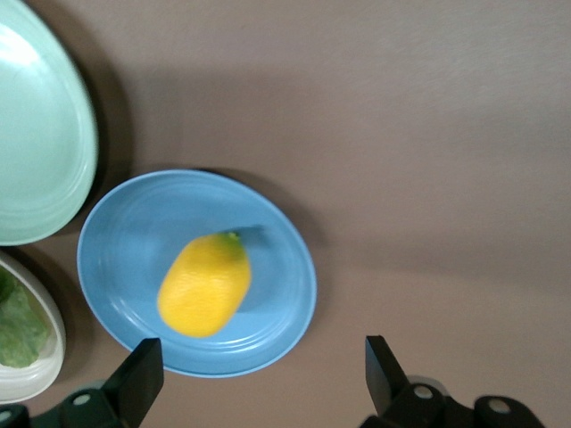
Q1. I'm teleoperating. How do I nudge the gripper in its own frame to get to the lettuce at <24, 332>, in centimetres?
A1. 23.5 cm to the left, 6.8 cm down, 15.3 cm forward

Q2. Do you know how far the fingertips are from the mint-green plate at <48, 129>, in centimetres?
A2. approximately 22.8 cm

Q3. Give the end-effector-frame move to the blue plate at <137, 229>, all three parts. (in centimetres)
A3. 11.1 cm to the left, 3.4 cm up, 12.4 cm forward

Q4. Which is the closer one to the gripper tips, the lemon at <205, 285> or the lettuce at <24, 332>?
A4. the lemon

